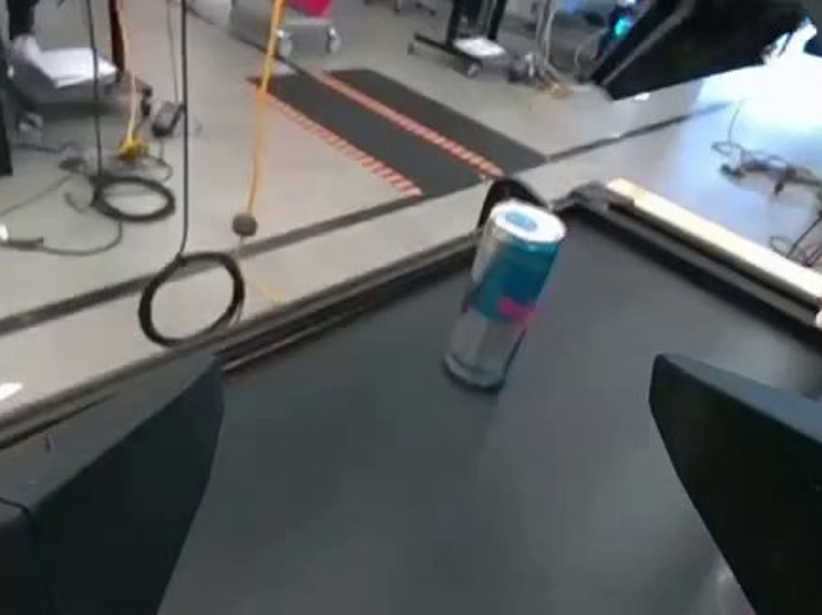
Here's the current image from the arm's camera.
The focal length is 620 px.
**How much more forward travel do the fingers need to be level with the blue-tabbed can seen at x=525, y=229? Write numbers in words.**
three hundred four millimetres

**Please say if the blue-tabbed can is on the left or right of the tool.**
right

